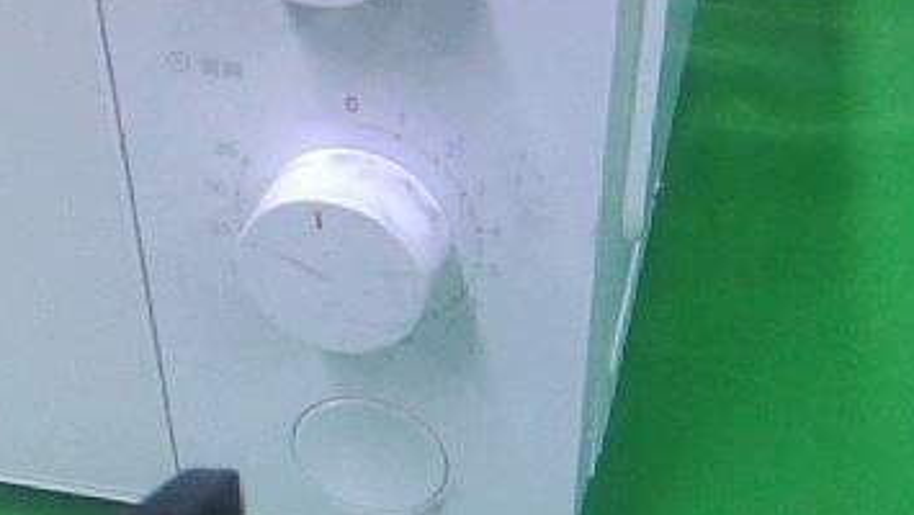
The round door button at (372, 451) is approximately 1.4 inches in width.
